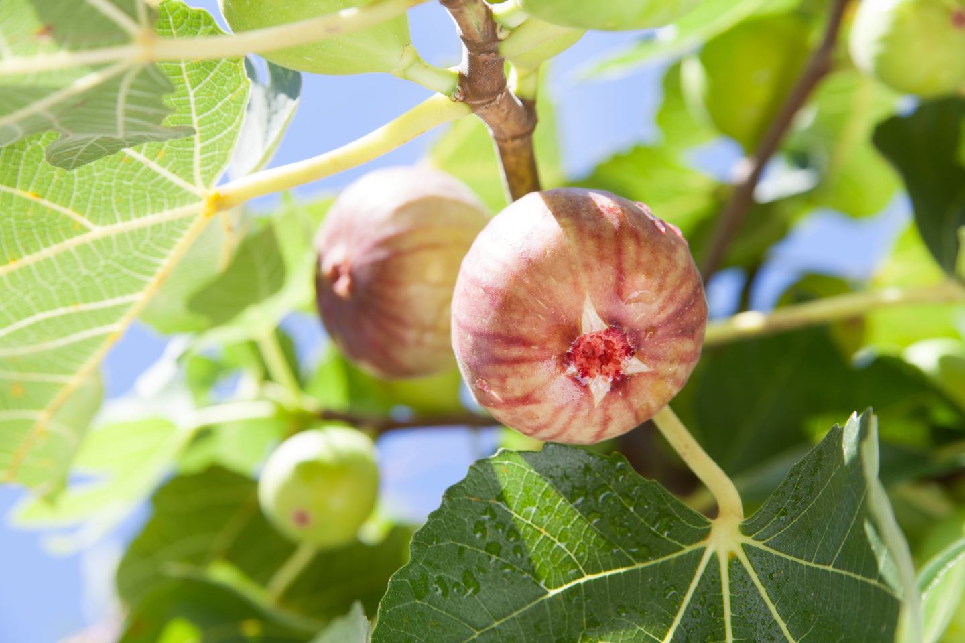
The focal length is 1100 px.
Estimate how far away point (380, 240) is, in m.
0.269
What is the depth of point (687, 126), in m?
0.416
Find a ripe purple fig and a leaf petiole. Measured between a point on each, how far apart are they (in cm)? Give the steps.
Ripe purple fig: at (576, 315), depth ≈ 18.6 cm
Leaf petiole: at (342, 155), depth ≈ 20.5 cm
Difference in the image plane ≈ 5.2 cm
Depth difference = 20.5 - 18.6 = 1.9 cm
Distance = √(difference in the image plane² + depth difference²) = √(5.2² + 1.9²) = 5.5 cm
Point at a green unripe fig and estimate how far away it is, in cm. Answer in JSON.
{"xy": [751, 74], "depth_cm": 35.0}
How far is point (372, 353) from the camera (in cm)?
27.7
